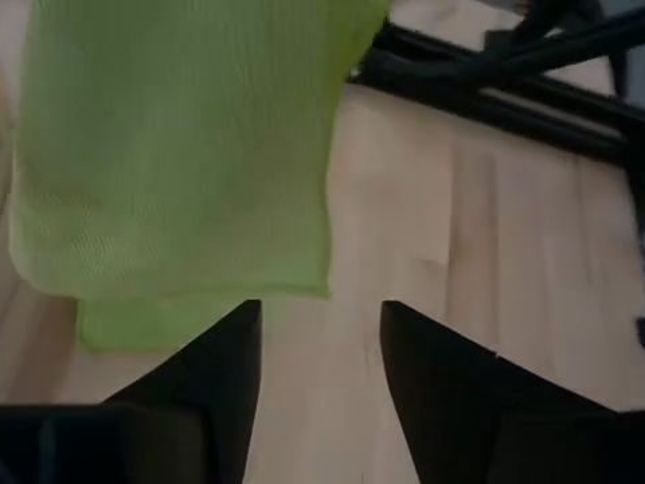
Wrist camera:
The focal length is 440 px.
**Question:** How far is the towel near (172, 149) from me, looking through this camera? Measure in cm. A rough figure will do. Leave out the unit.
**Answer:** 14

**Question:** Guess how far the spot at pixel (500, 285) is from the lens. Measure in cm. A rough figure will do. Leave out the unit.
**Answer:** 38

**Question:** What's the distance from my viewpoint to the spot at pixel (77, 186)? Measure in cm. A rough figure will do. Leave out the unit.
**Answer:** 15

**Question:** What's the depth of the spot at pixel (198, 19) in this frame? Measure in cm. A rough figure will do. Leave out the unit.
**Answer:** 11

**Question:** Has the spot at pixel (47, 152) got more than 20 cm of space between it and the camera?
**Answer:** No.

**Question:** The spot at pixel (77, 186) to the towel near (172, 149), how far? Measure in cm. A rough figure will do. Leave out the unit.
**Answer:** 4

